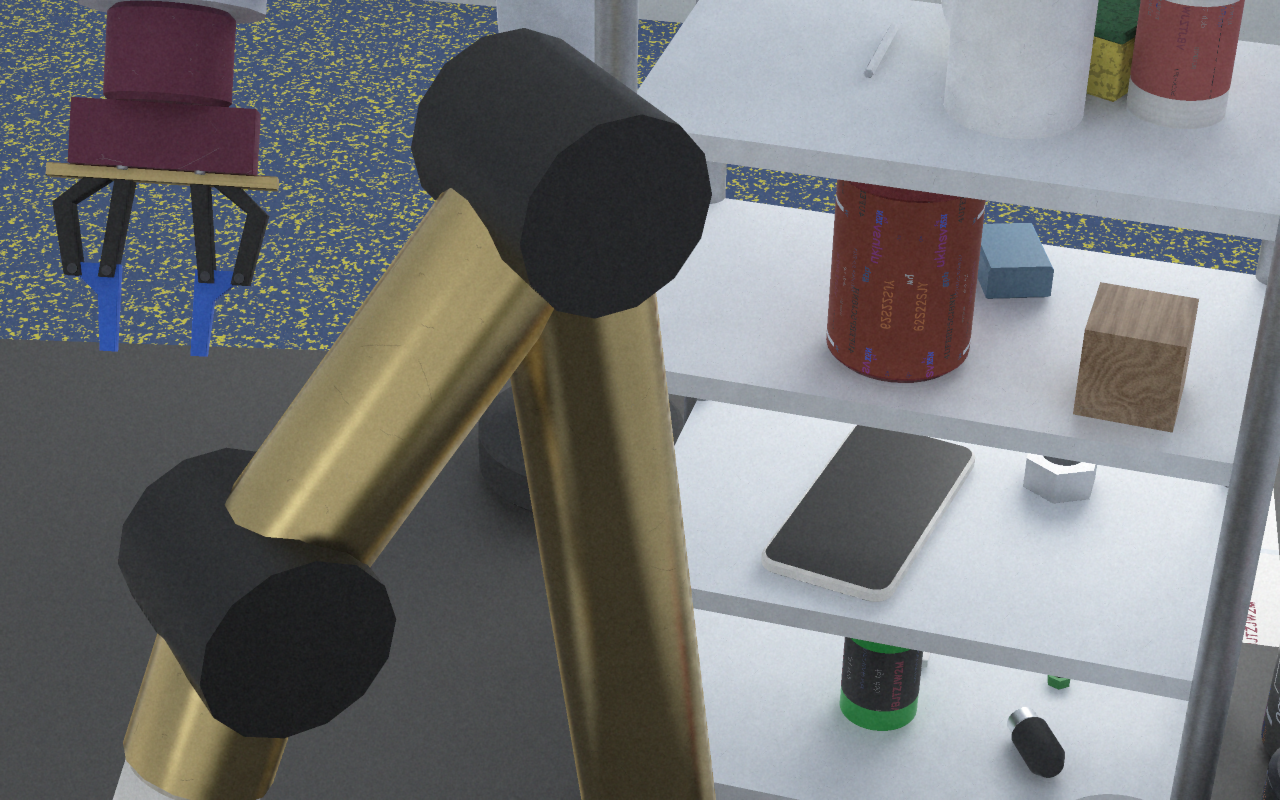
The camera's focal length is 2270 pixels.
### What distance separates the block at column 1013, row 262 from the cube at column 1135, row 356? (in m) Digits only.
0.14

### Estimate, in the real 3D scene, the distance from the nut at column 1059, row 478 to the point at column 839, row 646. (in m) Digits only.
0.19

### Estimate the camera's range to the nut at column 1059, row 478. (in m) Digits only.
1.29

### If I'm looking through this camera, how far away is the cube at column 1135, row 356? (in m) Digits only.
1.10

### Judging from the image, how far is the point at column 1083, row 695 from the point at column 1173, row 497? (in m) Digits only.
0.14

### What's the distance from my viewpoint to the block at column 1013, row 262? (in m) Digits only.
1.22

